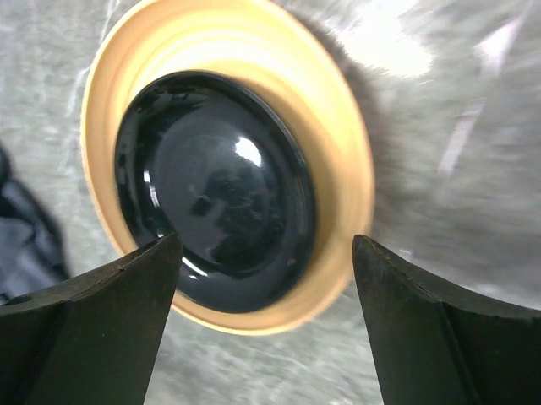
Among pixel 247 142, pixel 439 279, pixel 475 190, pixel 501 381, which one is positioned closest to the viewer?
pixel 501 381

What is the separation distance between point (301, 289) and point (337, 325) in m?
0.045

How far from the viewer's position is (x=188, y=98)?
0.607 feet

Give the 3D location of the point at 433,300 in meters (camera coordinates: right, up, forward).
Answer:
(0.036, -0.023, 0.076)

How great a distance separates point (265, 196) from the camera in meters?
0.185

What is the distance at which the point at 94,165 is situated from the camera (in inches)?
9.20

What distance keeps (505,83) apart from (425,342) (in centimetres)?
11.6

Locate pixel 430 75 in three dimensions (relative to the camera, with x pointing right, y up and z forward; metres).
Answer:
(0.068, 0.055, 0.146)

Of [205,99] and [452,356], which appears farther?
[205,99]

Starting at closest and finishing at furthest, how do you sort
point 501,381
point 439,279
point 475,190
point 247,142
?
1. point 501,381
2. point 439,279
3. point 475,190
4. point 247,142

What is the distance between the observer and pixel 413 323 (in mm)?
82

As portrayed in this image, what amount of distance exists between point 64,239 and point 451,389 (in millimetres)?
360

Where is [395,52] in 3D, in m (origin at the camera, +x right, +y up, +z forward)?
(0.053, 0.067, 0.149)

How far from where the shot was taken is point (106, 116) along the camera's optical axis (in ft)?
0.735

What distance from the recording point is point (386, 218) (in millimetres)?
173

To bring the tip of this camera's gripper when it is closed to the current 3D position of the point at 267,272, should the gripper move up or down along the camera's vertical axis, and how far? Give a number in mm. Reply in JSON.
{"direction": "down", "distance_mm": 24}

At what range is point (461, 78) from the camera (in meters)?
0.141

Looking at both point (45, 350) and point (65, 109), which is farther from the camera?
point (65, 109)

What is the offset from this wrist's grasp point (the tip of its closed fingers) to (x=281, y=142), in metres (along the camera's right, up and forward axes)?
(0.007, 0.047, 0.012)

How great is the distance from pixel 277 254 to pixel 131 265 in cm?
9.8

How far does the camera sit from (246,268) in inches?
8.14

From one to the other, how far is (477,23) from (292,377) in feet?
0.779

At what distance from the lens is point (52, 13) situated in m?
0.245

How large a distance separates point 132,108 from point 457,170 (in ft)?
0.597

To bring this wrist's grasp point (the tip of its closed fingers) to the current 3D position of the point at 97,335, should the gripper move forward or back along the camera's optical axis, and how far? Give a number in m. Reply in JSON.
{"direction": "back", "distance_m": 0.068}

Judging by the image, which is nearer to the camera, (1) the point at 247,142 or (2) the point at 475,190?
(2) the point at 475,190

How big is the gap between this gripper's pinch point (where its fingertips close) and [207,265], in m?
0.088
